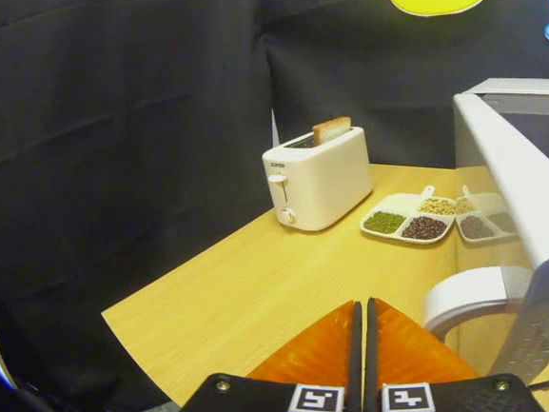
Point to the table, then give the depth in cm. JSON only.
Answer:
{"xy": [284, 291], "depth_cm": 42.7}

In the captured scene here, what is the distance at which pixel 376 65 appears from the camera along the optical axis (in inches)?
27.39

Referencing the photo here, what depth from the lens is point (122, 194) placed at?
2.396 feet

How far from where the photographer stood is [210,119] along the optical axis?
840mm

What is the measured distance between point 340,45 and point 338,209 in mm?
538

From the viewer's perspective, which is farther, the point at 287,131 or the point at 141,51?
the point at 287,131

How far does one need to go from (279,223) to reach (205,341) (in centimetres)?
32.6

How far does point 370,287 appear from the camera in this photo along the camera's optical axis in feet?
1.264

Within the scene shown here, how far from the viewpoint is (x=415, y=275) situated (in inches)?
14.83

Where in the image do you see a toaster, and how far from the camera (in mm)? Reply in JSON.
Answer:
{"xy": [319, 179], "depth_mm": 514}

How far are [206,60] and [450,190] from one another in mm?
737

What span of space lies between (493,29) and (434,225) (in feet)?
1.734

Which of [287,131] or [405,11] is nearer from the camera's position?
[405,11]

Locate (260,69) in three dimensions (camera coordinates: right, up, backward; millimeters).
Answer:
(-68, 475, -888)

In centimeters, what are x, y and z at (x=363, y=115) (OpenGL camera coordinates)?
(23.5, 28.3, -78.9)

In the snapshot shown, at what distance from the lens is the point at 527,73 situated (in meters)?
0.448

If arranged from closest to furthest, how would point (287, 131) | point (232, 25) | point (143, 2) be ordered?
1. point (143, 2)
2. point (232, 25)
3. point (287, 131)

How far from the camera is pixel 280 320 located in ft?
1.232

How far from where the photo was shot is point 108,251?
726 millimetres
